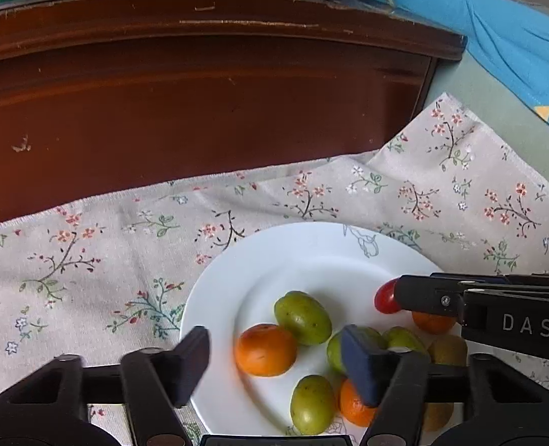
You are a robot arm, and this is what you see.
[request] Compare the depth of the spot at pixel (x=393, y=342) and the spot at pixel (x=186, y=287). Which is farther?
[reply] the spot at pixel (x=186, y=287)
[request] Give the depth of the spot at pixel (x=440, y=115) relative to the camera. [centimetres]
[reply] 32.1 cm
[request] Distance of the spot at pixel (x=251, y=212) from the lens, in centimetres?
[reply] 29.2 cm
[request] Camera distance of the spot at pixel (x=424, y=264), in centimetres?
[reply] 27.4 cm
